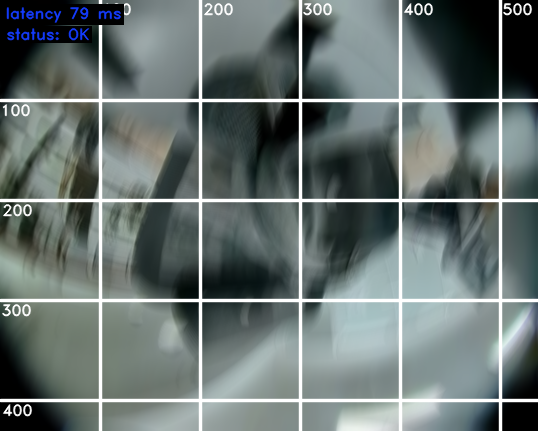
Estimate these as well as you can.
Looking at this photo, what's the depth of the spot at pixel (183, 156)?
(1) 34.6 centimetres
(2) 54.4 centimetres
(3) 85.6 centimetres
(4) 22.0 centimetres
4
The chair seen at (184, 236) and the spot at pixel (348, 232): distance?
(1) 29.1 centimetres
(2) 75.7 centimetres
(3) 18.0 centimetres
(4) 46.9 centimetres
1
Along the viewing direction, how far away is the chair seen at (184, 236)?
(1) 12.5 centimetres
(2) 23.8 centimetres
2
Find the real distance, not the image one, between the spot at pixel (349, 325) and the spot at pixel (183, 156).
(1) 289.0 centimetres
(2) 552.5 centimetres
1
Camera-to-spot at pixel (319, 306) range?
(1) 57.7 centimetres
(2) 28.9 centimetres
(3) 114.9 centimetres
2
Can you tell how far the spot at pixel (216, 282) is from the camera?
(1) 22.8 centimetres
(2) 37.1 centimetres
1
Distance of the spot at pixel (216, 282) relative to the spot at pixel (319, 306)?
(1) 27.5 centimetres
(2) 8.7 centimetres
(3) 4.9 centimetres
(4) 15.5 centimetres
1
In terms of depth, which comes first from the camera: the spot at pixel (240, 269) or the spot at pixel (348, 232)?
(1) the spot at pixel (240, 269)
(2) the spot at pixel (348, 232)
2
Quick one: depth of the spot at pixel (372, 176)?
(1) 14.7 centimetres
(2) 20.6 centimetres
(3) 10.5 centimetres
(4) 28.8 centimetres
1
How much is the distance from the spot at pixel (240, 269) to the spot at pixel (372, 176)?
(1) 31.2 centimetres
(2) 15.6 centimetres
1
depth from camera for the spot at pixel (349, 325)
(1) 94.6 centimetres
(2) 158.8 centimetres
2
